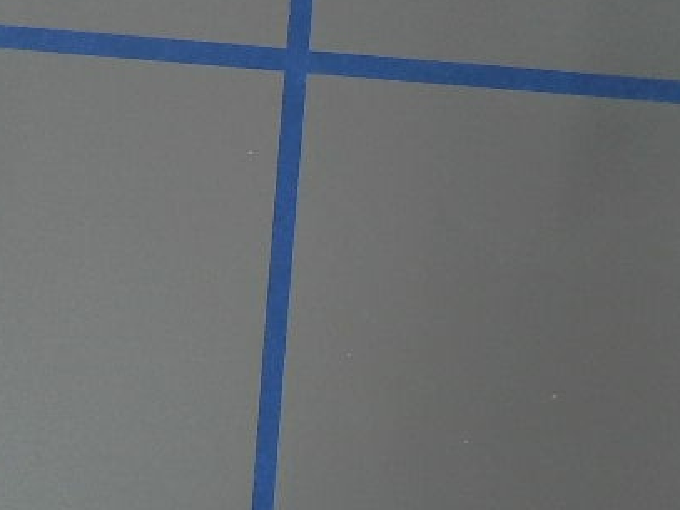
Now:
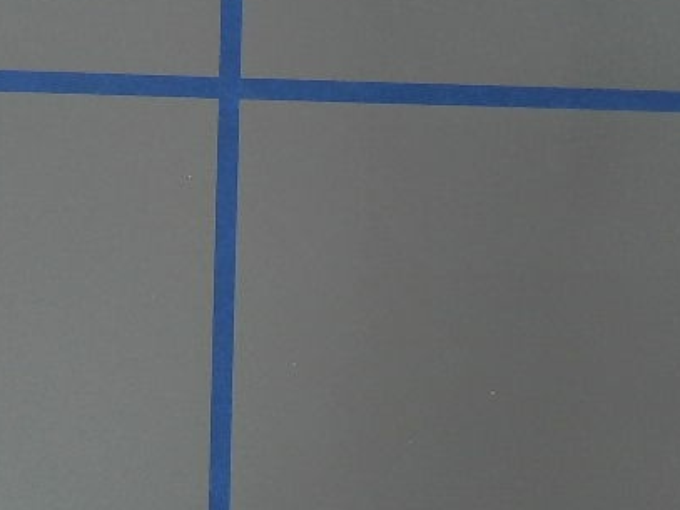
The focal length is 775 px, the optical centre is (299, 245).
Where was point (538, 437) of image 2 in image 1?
[598, 443]
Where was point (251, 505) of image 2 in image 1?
[296, 498]
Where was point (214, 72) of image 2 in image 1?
[282, 43]
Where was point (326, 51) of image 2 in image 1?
[401, 26]
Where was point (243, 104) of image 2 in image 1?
[309, 78]
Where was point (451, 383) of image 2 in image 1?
[512, 383]
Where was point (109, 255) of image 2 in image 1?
[161, 231]
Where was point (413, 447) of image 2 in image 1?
[467, 447]
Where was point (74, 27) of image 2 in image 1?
out of view
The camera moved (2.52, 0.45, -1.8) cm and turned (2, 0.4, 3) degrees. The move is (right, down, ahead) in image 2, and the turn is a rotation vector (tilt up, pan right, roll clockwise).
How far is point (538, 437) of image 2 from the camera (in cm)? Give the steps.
Match in image 1: (598, 443)
Lens distortion: small
Corrected for the turn = (598, 443) rotated by (-2, -0.4, -3) degrees = (605, 456)
Parallax in x = 605 - 538 = 67 px
Pixels from centre = 605 - 299 = 306 px
Depth = (focal length * move right - pixels from centre * move ahead) / parallax = (775 * 2.52 - 306 * (-1.8)) / 67 = (1953 - (-550.8)) / 67 = 2503.8 / 67 = 37.4 cm
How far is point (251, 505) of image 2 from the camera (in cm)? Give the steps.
Match in image 1: (296, 498)
Lens distortion: small
Corrected for the turn = (296, 498) rotated by (-2, -0.4, -3) degrees = (305, 528)
Parallax in x = 305 - 251 = 54 px
Pixels from centre = 305 - 299 = 6 px
Depth = (focal length * move right - pixels from centre * move ahead) / parallax = (775 * 2.52 - 6 * (-1.8)) / 54 = (1953 - (-10.8)) / 54 = 1963.8 / 54 = 36.4 cm
